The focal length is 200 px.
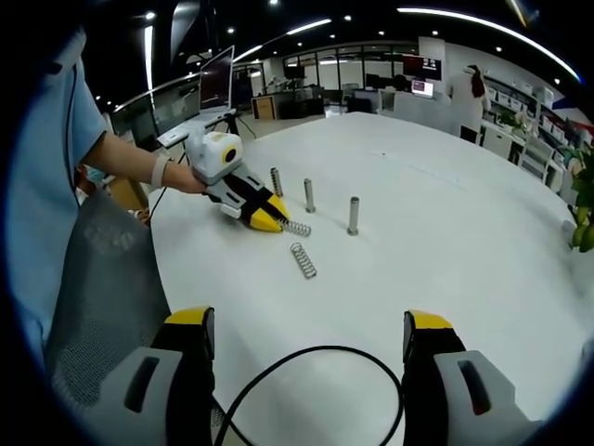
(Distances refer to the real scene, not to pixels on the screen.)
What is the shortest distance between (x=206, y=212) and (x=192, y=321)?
323 millimetres

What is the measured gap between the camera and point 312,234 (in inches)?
11.30

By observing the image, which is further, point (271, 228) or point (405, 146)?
point (405, 146)

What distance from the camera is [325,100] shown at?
15.106ft

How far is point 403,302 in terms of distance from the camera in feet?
0.622

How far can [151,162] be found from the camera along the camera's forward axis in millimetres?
245

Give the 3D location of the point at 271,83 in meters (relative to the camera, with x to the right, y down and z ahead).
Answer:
(-0.932, -4.007, 4.371)

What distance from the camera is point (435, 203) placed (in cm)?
31.4

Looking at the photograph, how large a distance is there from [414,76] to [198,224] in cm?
360.1

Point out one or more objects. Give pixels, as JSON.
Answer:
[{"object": "black cable", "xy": [316, 349]}, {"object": "light blue sleeve", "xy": [85, 119]}]

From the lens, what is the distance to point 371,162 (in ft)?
1.503

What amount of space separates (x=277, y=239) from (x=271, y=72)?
6.465m

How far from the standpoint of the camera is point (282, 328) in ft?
0.608

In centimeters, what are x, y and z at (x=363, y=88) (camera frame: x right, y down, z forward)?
(154.7, -364.3, 409.7)

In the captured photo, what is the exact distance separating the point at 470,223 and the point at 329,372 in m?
0.332

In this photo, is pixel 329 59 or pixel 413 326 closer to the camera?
pixel 413 326

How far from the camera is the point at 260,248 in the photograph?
27.6cm

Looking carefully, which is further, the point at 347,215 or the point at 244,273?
the point at 347,215
